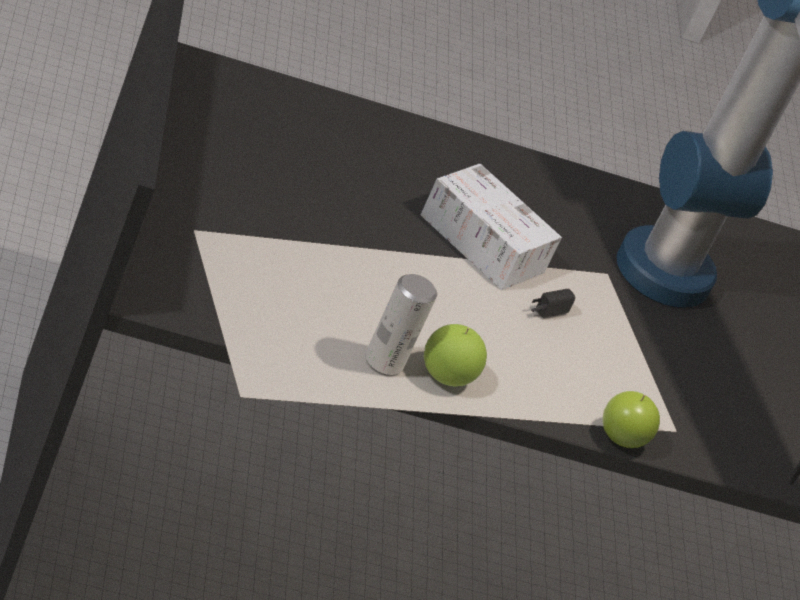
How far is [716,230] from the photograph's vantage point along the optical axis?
144.24 inches

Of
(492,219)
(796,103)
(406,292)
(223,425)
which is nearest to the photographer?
(406,292)

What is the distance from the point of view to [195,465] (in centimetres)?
416.6

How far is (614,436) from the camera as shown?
11.161 feet

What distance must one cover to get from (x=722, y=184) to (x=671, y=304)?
20.5 cm

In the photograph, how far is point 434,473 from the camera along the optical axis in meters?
4.35

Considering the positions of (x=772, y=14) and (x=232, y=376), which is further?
(x=232, y=376)

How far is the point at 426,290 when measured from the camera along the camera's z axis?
3.31 meters

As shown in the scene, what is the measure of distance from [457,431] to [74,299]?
1.03 meters

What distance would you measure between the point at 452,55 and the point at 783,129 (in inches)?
29.48

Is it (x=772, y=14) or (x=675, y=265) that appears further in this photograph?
(x=675, y=265)

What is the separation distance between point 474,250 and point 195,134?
415mm

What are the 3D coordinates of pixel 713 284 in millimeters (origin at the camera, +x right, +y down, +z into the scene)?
(442, -22, 3722)

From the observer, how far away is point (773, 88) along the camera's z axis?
3.50 meters

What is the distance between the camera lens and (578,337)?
357.4 centimetres

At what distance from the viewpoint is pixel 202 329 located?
3.32 m

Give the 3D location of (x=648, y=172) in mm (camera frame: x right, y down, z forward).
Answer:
(494, -254, 5252)

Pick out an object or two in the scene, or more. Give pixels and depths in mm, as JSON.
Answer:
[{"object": "plug", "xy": [554, 303], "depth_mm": 3562}]
